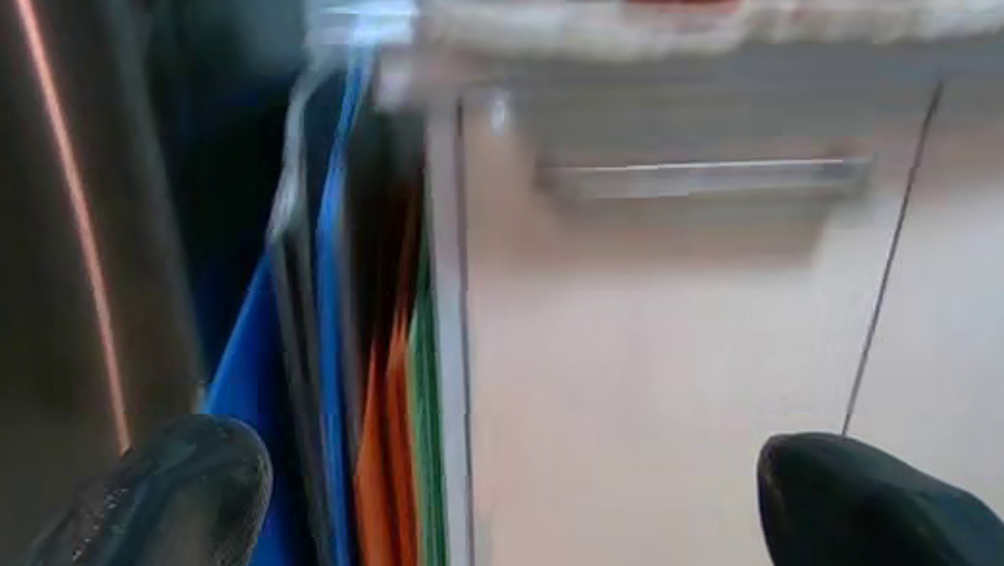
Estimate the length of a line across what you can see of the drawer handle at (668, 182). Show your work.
True size ≈ 21.5 cm
Endpoints: (541, 186), (868, 176)
Size in pixels = √((868 − 541)² + (186 − 176)²) = 327 px
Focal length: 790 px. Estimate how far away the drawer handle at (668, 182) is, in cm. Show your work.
Depth = focal length × true size / size in pixels = 790 × 21.5 / 327 = 51.9 cm
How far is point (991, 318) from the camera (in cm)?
56.9
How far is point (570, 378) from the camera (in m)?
0.600
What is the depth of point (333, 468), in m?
0.517
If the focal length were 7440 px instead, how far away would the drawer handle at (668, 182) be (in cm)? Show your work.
Depth = focal length × true size / size in pixels = 7440 × 21.5 / 327 = 489.2 cm
